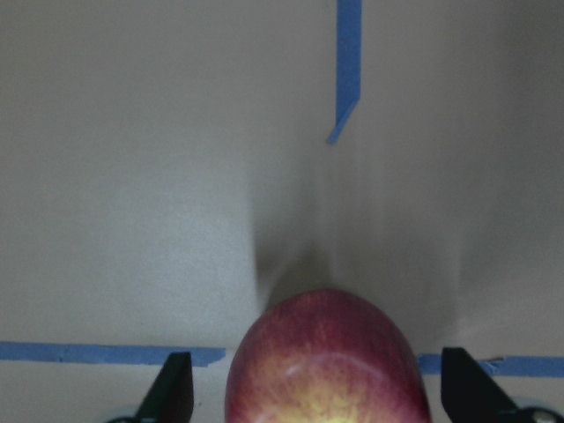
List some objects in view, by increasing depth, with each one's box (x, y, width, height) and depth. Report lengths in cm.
- red apple: [226, 289, 205, 134], 13.0 cm
- blue tape: [328, 0, 34, 144], 16.4 cm
- blue tape: [418, 354, 146, 24], 18.2 cm
- blue tape: [0, 342, 226, 25], 20.1 cm

